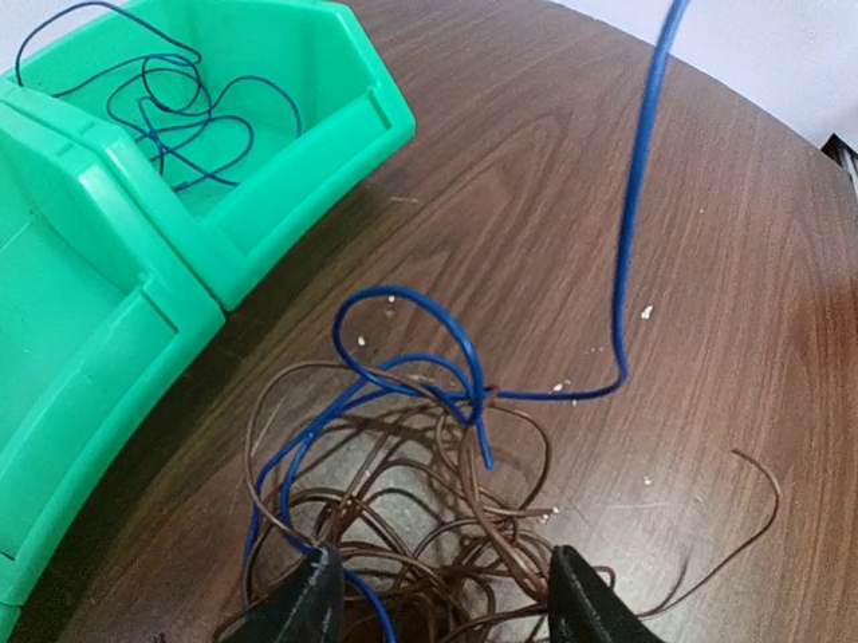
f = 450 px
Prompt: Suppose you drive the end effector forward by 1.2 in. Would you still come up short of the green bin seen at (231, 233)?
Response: yes

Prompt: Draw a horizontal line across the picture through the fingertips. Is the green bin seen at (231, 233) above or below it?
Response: above

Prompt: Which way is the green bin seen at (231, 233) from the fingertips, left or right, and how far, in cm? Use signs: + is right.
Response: -6.8

